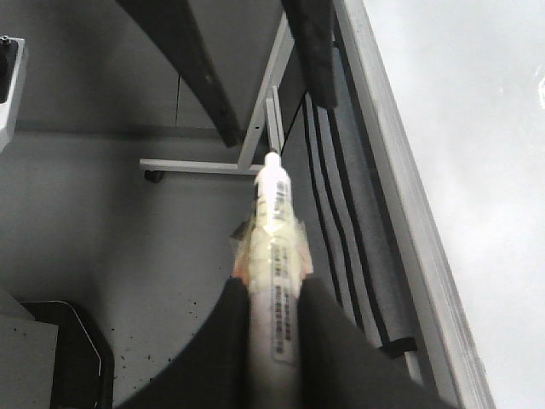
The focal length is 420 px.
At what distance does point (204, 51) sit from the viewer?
0.126 metres

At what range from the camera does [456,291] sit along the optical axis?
0.938 feet

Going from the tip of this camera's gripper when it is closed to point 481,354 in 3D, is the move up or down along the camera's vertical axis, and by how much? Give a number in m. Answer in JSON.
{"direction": "down", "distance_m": 0.068}

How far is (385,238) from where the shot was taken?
0.421 metres

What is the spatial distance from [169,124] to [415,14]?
953 millimetres

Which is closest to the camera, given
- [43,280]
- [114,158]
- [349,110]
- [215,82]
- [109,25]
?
[215,82]

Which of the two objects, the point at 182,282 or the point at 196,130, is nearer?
the point at 182,282

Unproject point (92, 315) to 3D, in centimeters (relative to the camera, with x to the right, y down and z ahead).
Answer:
(-44.4, 29.0, 101.7)

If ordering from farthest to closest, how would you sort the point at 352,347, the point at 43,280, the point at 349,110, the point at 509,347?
the point at 43,280
the point at 349,110
the point at 509,347
the point at 352,347

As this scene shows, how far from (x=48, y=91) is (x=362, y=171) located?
3.107ft

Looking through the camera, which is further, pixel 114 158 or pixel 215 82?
pixel 114 158

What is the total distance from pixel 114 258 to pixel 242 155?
1.429 feet

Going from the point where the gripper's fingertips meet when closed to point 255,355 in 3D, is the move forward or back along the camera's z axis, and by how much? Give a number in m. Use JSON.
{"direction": "back", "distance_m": 0.024}

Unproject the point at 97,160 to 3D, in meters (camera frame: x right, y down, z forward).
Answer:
(-0.528, -0.103, 1.240)

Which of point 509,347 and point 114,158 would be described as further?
point 114,158

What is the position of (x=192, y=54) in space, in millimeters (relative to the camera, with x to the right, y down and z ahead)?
(-24, -41, 121)

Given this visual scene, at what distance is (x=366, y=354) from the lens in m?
0.076

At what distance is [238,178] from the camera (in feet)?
4.275

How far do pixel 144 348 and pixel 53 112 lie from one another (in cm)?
68.4

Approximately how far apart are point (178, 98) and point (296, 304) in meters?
1.081

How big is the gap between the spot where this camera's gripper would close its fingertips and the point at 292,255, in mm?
17

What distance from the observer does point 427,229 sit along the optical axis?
1.022 feet

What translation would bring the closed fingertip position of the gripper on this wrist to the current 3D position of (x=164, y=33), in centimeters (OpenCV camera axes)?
(-3.2, -7.7, 0.1)

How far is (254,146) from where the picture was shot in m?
1.125

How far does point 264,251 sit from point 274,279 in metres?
0.011

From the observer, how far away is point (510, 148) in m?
0.287

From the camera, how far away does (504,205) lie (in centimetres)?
28.0
